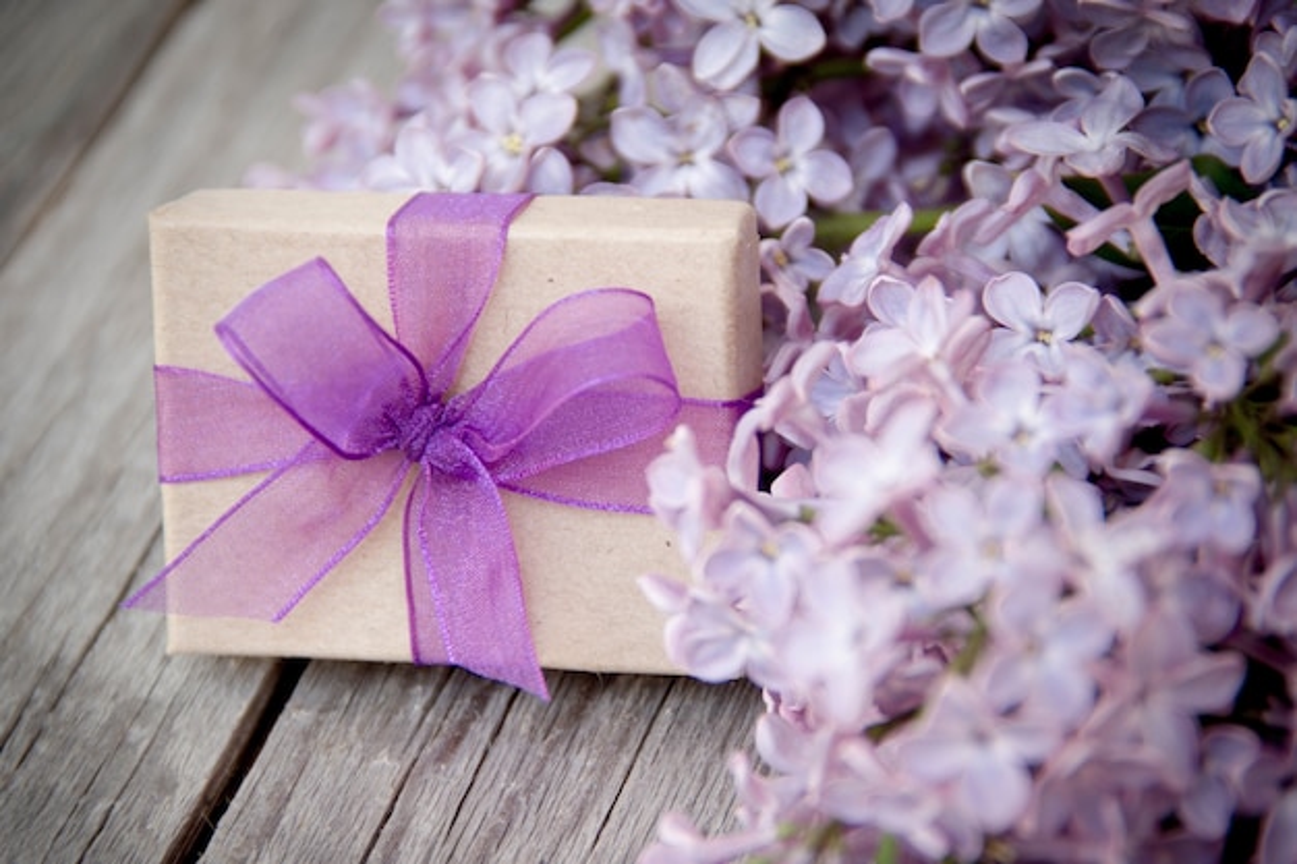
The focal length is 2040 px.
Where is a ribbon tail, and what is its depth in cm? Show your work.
Location: (278, 539)
Edge pixels: (131, 608), (405, 461)
Apparent size = √((405 - 131)² + (608 - 461)²) = 311 px
True size ≈ 4.5 cm
Distance from the camera = focal length · true size / apparent size = 2040 · 4.5 / 311 = 29.5 cm
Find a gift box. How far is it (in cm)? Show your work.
Location: (402, 533)
Edge pixels: (166, 471), (757, 347)
Apparent size = √((757 - 166)² + (471 - 347)²) = 604 px
True size ≈ 8.5 cm
Distance from the camera = focal length · true size / apparent size = 2040 · 8.5 / 604 = 28.7 cm
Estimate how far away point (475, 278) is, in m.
0.282
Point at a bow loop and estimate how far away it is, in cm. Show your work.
Location: (574, 386)
Edge pixels: (475, 450), (657, 330)
Apparent size = √((657 - 475)² + (450 - 330)²) = 218 px
True size ≈ 3.0 cm
Distance from the camera = focal length · true size / apparent size = 2040 · 3.0 / 218 = 28.1 cm
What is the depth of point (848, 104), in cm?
32.9
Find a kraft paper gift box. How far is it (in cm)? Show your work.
Location: (527, 282)
Edge pixels: (158, 365), (755, 390)
Apparent size = √((755 - 158)² + (390 - 365)²) = 598 px
True size ≈ 8.4 cm
Distance from the camera = focal length · true size / apparent size = 2040 · 8.4 / 598 = 28.7 cm
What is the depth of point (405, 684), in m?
0.306
